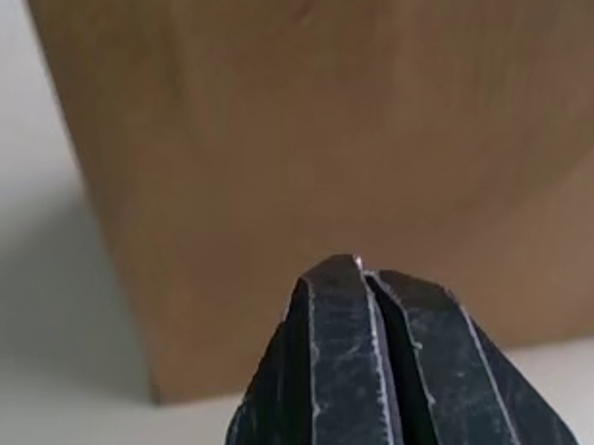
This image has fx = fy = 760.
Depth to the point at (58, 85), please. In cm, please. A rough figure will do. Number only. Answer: 14
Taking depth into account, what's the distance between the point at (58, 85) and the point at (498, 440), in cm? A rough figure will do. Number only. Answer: 11
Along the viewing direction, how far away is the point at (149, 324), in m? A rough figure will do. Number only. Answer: 0.18
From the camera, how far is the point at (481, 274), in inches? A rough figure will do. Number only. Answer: 7
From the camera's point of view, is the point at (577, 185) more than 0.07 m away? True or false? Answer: true
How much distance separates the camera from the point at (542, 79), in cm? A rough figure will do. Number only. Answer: 15
